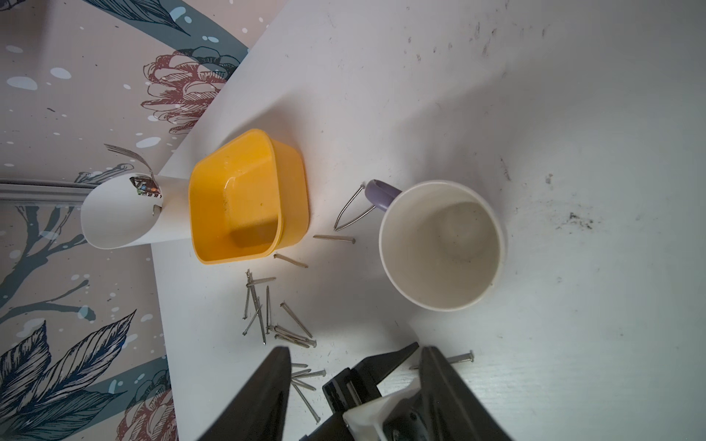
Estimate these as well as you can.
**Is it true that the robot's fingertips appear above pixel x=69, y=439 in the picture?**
yes

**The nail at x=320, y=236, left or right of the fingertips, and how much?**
left: 5.0 centimeters

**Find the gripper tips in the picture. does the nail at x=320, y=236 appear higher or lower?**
higher

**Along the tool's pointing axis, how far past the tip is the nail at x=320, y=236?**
24.4 centimeters

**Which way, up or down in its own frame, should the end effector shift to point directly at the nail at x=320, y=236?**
down

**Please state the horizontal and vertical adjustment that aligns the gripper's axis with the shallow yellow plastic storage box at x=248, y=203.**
left: 19.3 centimeters, then down: 9.0 centimeters

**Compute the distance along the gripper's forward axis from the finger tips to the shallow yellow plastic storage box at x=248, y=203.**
34.9 centimeters

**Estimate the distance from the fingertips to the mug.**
18.7 centimeters

